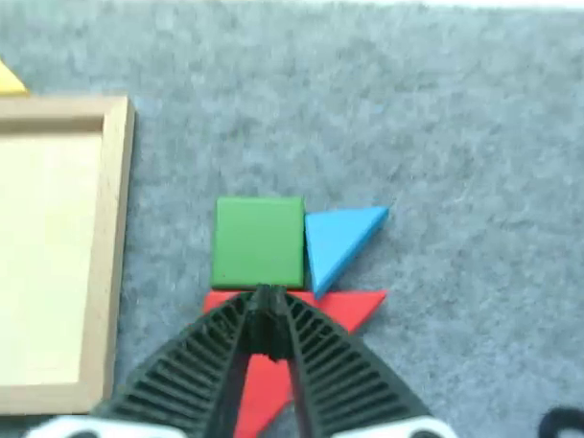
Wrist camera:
Please report the distance between the lens and the spot at column 277, row 375. I need it in millimeters. 155 mm.
Is it more than 80 mm from the camera to the spot at column 285, row 216? True or false? True.
Tell me if the spot at column 394, row 365 is beyond 230 mm from the camera. True or false? False.
Which lies at the greater depth: the spot at column 164, row 365 or the spot at column 445, row 141? The spot at column 445, row 141.
What's the camera's distance to the spot at column 440, row 38 in millimeters? 196 mm.
